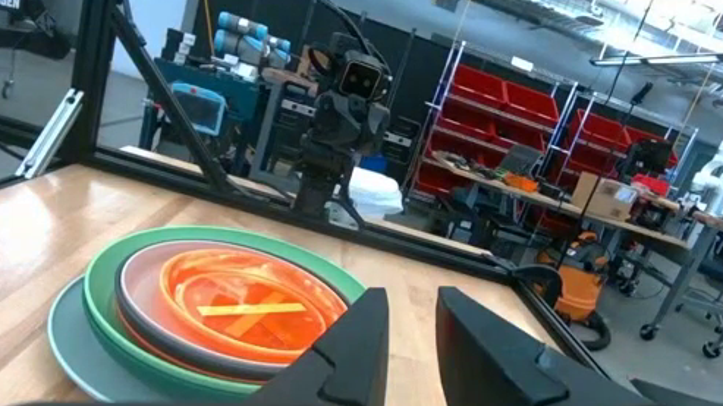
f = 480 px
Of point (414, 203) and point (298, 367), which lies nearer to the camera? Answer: Point (298, 367).
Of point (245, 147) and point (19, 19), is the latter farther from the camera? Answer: Nope.
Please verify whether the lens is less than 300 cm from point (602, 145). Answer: Nope.
